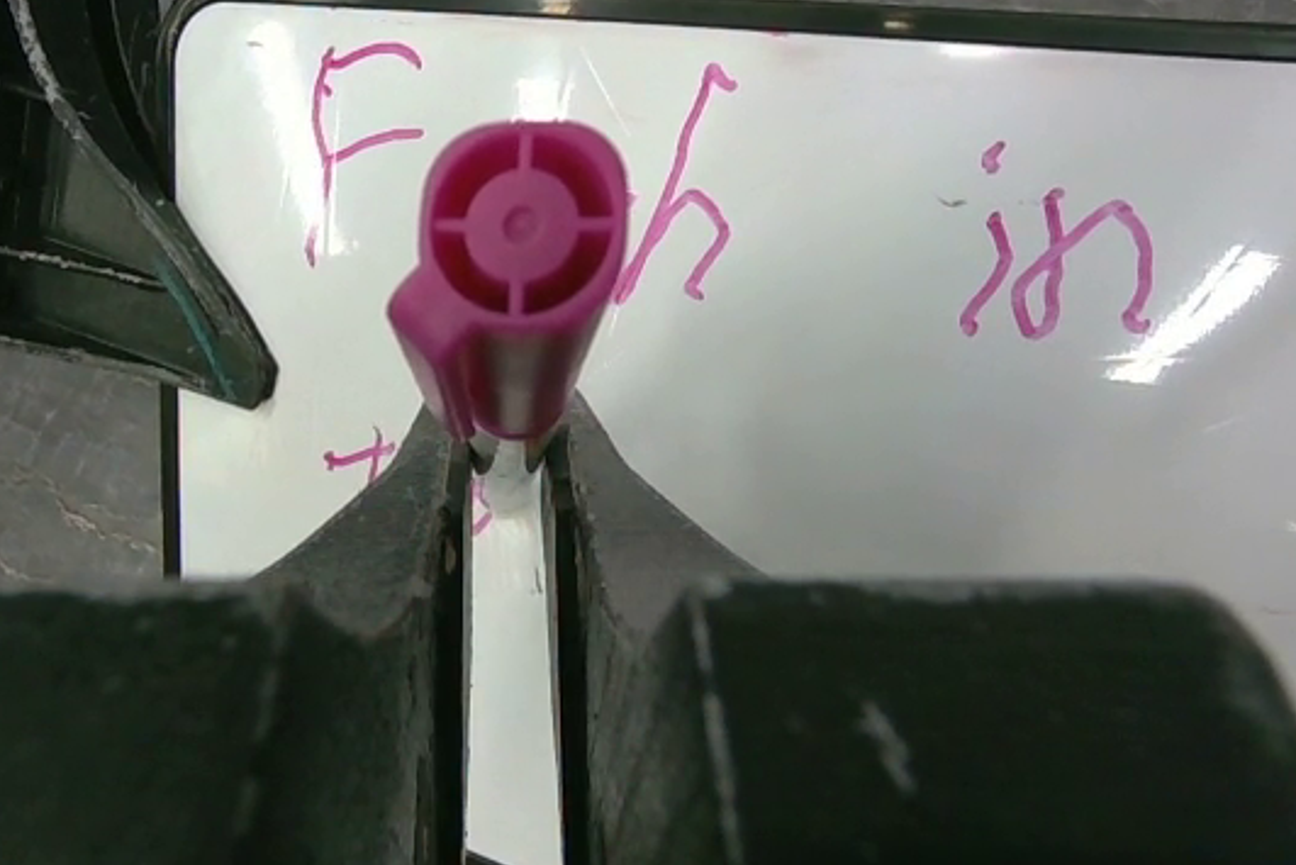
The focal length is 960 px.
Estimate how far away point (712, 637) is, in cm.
3.9
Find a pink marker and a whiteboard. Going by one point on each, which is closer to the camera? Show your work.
Pink marker: pixel (505, 300), depth ≈ 6.3 cm
Whiteboard: pixel (958, 313), depth ≈ 16.8 cm
Comparison: 6.3 < 16.8
Closer to the camera: pink marker
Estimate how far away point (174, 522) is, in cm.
25.6
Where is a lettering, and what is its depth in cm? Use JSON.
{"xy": [330, 159], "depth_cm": 21.5}
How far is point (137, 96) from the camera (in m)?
0.240
